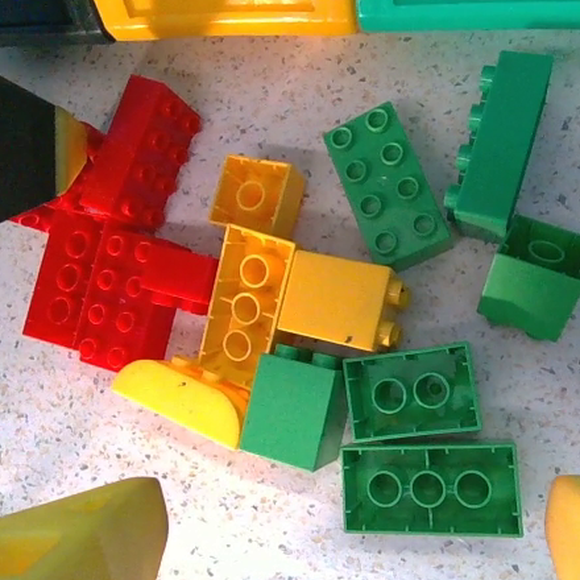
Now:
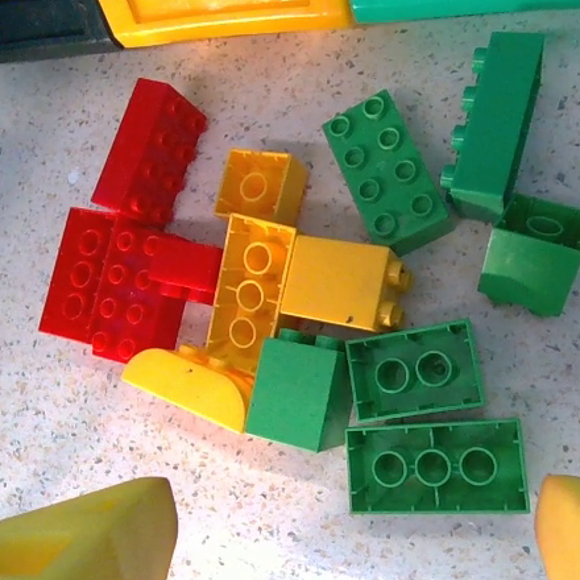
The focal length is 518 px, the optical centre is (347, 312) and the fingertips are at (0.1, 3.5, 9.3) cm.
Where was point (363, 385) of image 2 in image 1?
[359, 404]
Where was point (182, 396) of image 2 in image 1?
[174, 409]
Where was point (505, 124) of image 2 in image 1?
[511, 147]
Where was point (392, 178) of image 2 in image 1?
[394, 195]
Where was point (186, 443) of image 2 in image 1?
[176, 452]
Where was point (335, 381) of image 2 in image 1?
[332, 400]
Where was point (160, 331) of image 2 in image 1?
[150, 339]
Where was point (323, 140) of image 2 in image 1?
[322, 148]
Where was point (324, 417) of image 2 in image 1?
[321, 436]
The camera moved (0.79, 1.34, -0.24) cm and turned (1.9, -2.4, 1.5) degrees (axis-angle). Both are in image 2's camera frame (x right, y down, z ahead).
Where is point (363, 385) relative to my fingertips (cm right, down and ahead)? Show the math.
In image 1: (359, 404)
Lens distortion: small
With the camera's turn undone = (359, 404) rotated by (-1.9, 2.4, -1.5) degrees = (384, 421)
Disparity in y = 421 - 385 = 36 px
Pixels from centre = 421 - 312 = 109 px
Depth = (focal length * move down - pixels from centre * move ahead) / disparity = (518 * 1.34 - 109 * (-0.24)) / 36 = (694.12 - (-26.16)) / 36 = 720.28 / 36 = 20.0 cm
Right of the camera = (x - centre x) * depth / focal length = (363 - 347) * 20.0 / 518 = 0.6 cm
Down from the camera = (y - centre y) * depth / focal length = (385 - 312) * 20.0 / 518 = 2.8 cm
Offset = (right, down, depth) - fingertips = (0.6, 2.8, 20.0) - (0.1, 3.5, 9.3) = (0.5, -0.7, 10.7) cm
If I closed now, would that point be between the fingertips? no
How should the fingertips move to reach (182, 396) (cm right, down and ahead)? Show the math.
In image 1: (174, 409)
Lens distortion: small
With the camera's turn undone = (174, 409) rotated by (-1.9, 2.4, -1.5) degrees = (199, 430)
Disparity in y = 430 - 396 = 34 px
Pixels from centre = 430 - 312 = 118 px
Depth = (focal length * move down - pixels from centre * move ahead) / disparity = (518 * 1.34 - 118 * (-0.24)) / 34 = (694.12 - (-28.32)) / 34 = 722.44 / 34 = 21.2 cm
Right of the camera = (x - centre x) * depth / focal length = (182 - 347) * 21.2 / 518 = -6.8 cm
Down from the camera = (y - centre y) * depth / focal length = (396 - 312) * 21.2 / 518 = 3.4 cm
Offset = (right, down, depth) - fingertips = (-6.8, 3.4, 21.2) - (0.1, 3.5, 9.3) = (-6.9, -0.1, 11.9) cm
If I closed now, would that point be between the fingertips? no
